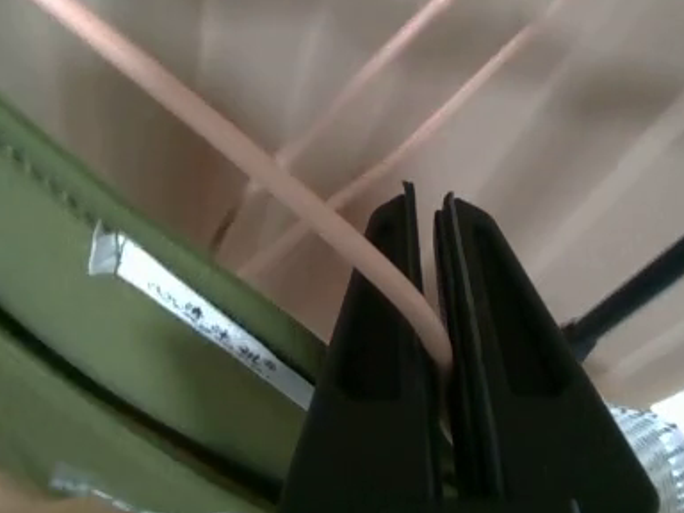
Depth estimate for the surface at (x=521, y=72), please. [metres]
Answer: About 0.526 metres.
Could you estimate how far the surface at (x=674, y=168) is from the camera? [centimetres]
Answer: About 63.2 centimetres.
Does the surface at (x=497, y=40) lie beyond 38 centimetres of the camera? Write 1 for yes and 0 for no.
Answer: 1
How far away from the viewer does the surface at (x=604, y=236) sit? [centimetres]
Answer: About 75.0 centimetres.
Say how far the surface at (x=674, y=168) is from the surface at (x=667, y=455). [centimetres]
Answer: About 51.1 centimetres.
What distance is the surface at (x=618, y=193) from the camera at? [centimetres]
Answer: About 67.5 centimetres.
